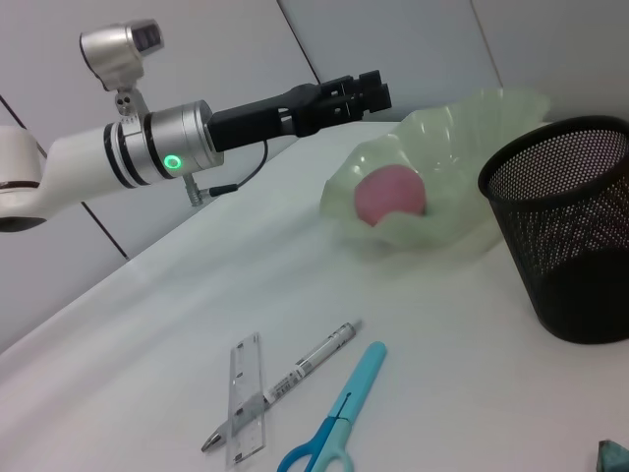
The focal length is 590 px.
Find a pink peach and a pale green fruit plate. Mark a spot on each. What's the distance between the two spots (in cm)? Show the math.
Pink peach: at (390, 193), depth ~ 51.8 cm
Pale green fruit plate: at (462, 221), depth ~ 48.8 cm
Offset in the image plane ~ 6.1 cm
Depth offset = 51.8 - 48.8 = 3.0 cm
Total distance = sqrt(offset in the image plane**2 + depth offset**2) = sqrt(6.1**2 + 3.0**2) = 6.8 cm
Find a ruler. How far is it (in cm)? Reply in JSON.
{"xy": [248, 398], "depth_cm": 44.6}
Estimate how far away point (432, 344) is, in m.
0.408
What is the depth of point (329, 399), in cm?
41.0
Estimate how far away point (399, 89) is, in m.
0.802
